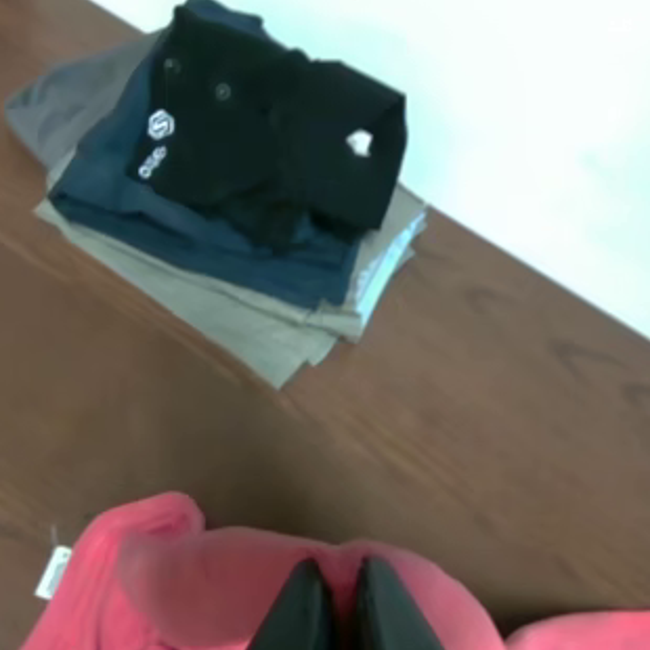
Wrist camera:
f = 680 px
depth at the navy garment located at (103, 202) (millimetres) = 539
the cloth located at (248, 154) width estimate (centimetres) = 22.4
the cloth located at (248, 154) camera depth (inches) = 22.2
